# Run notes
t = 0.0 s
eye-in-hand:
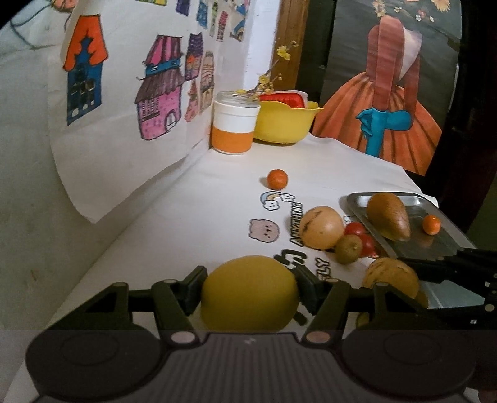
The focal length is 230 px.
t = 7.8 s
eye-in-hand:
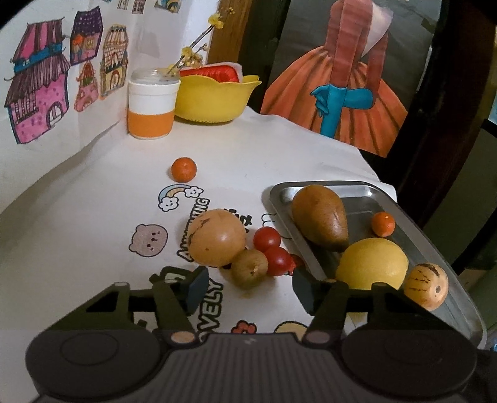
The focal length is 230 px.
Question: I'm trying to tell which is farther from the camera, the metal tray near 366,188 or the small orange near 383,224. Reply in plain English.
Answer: From the camera's viewpoint, the farther of the metal tray near 366,188 and the small orange near 383,224 is the metal tray.

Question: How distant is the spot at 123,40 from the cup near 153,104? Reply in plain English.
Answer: distance from the cup near 153,104 to the spot at 123,40 is roughly 115 millimeters

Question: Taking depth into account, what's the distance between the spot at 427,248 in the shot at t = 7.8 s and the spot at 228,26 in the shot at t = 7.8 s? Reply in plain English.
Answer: Taking depth into account, the spot at 427,248 in the shot at t = 7.8 s and the spot at 228,26 in the shot at t = 7.8 s are 614 millimeters apart.

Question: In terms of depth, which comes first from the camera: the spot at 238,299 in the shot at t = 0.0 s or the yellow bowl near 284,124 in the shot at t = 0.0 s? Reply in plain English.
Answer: Between the spot at 238,299 in the shot at t = 0.0 s and the yellow bowl near 284,124 in the shot at t = 0.0 s, the one more in the foreground is the spot at 238,299 in the shot at t = 0.0 s.

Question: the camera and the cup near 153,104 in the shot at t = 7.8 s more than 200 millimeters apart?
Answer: yes

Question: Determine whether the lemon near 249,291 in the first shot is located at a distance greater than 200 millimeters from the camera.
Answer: no

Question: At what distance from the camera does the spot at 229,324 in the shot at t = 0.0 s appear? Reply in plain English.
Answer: The range from the camera to the spot at 229,324 in the shot at t = 0.0 s is 114 millimeters.

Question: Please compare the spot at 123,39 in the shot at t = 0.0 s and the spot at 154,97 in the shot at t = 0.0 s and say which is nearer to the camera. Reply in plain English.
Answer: Between the spot at 123,39 in the shot at t = 0.0 s and the spot at 154,97 in the shot at t = 0.0 s, the lens is nearest to the spot at 123,39 in the shot at t = 0.0 s.

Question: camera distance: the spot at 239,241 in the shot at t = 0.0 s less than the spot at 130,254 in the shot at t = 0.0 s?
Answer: no

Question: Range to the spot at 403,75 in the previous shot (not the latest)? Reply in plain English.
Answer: The distance from the camera to the spot at 403,75 in the previous shot (not the latest) is 629 millimeters.

